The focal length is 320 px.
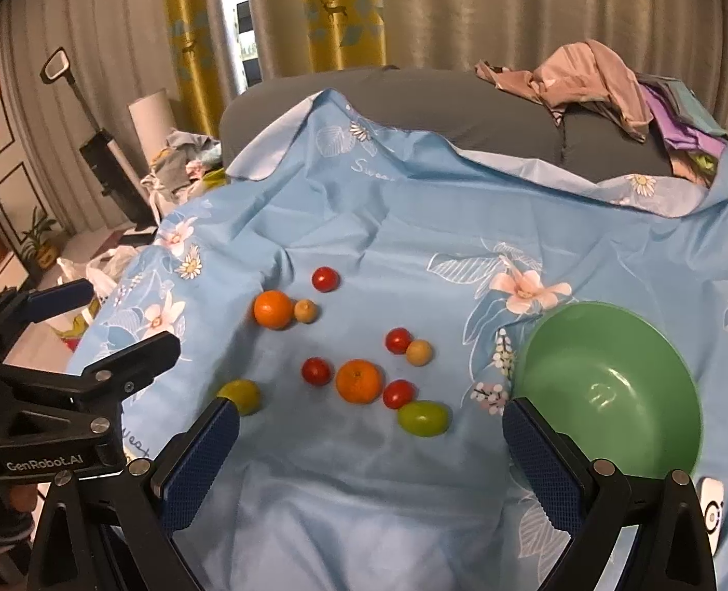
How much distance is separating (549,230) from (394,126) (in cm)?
33.7

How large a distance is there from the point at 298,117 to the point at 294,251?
1.125 ft

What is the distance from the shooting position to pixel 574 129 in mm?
468

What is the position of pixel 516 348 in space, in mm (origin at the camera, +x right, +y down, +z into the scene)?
(149, 51, 285)

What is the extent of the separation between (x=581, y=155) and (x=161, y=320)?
778mm

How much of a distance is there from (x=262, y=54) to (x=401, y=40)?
439 mm

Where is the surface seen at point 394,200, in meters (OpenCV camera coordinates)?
(0.052, -0.163, 0.529)

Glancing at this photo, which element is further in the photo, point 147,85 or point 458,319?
point 147,85

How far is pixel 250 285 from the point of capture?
37.6 cm

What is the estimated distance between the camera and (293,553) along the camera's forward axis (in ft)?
0.607

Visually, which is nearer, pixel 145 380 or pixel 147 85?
pixel 145 380

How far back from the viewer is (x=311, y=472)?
0.240m

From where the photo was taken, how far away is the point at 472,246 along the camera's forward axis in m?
0.427

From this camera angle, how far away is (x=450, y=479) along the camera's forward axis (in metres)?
0.216

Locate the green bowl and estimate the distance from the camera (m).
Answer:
(608, 392), 0.252 m

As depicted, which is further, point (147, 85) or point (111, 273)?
point (147, 85)

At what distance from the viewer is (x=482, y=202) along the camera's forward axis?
1.689 feet

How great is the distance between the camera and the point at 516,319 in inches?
11.68
